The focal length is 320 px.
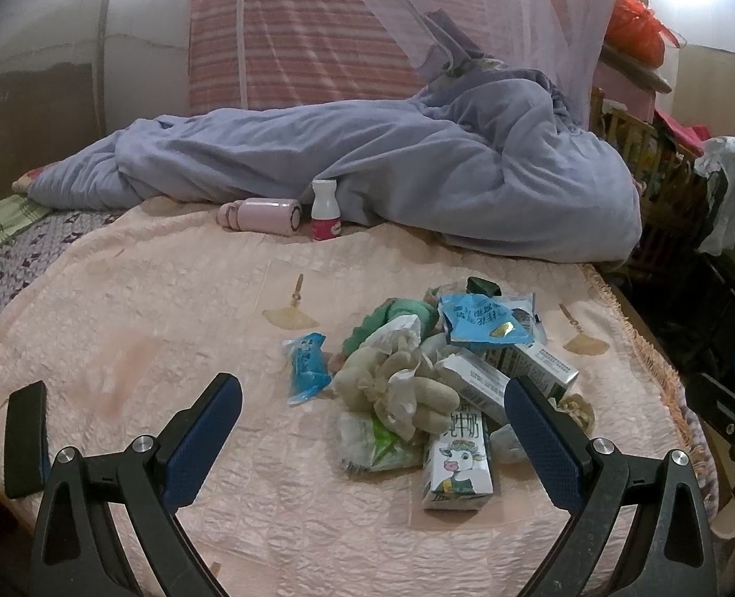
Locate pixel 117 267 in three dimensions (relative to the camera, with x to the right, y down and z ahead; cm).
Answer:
(-43.1, -5.0, 42.3)

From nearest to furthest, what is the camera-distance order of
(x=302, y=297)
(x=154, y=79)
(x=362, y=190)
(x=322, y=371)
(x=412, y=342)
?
(x=412, y=342) → (x=322, y=371) → (x=302, y=297) → (x=362, y=190) → (x=154, y=79)

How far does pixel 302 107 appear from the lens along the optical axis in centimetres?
56.8

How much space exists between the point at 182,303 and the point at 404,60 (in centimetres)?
143.1

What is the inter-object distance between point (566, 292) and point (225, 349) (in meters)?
0.47

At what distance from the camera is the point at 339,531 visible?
188 mm

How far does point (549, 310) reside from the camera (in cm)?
39.5

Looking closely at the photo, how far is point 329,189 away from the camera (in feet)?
1.62

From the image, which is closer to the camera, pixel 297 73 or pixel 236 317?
pixel 236 317

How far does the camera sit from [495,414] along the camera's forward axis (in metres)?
0.24

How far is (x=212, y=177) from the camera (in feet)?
1.78

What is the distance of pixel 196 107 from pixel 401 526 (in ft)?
5.90

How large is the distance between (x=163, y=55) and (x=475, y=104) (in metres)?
1.70

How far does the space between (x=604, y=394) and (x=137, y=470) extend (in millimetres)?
395

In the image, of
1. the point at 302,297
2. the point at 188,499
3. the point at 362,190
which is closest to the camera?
the point at 188,499

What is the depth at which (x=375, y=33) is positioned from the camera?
3.565ft

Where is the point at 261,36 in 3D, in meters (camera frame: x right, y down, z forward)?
(-0.497, -1.207, 1.039)

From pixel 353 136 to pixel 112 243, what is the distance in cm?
50.5

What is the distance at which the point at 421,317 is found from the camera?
1.104ft

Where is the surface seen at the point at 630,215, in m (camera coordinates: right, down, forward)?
(0.425, -0.131, 0.372)

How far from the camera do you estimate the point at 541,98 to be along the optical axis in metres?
0.42

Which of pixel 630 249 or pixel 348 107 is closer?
pixel 630 249
